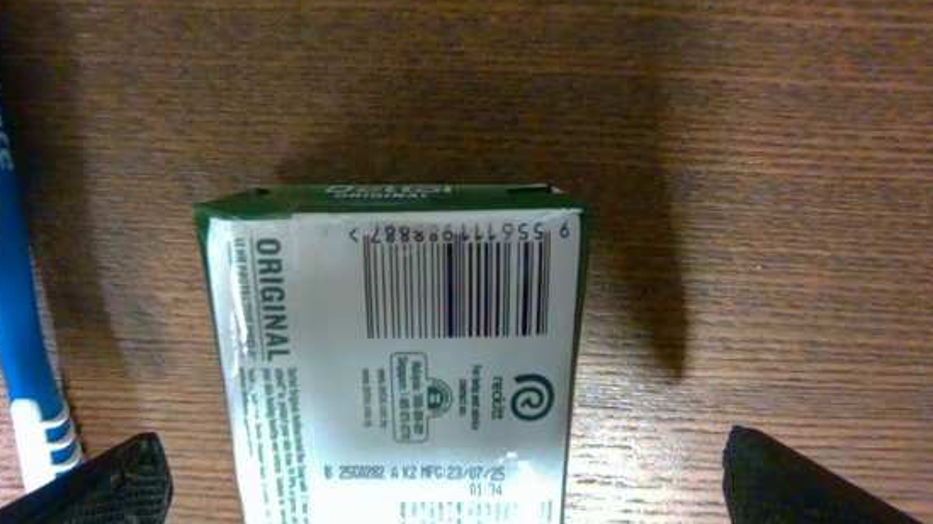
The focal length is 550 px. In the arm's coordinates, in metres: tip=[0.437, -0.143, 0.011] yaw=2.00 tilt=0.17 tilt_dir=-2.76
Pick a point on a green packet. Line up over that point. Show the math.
Green packet: pixel (396, 290)
Where the gripper would land: (430, 464)
Gap right in the image: about -0.005 m
Gap up in the image: about 0.034 m
Image right, in the arm's axes = (cos(yaw), sin(yaw)) = (cos(2.00), sin(2.00)) = (-0.416, 0.909)
Image up, in the arm's axes = (-sin(yaw), cos(yaw)) = (-0.909, -0.416)
Move = gap right * image right + gap up * image up = -0.005 * (-0.416, 0.909) + 0.034 * (-0.909, -0.416) = (-0.029, -0.019) m
Target = tip + move = (0.437, -0.143) + (-0.029, -0.019) = (0.408, -0.162) m
Length of the move = sqrt((-0.029)^2 + (-0.019)^2) = 0.035 m
Already lined up (within 0.02 m)? 0.035 >= 0.02, so no
